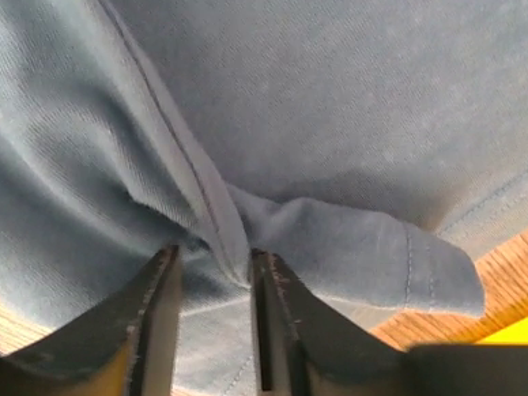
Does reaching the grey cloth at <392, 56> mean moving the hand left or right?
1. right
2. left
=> 1
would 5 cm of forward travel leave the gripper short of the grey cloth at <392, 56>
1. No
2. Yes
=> 1
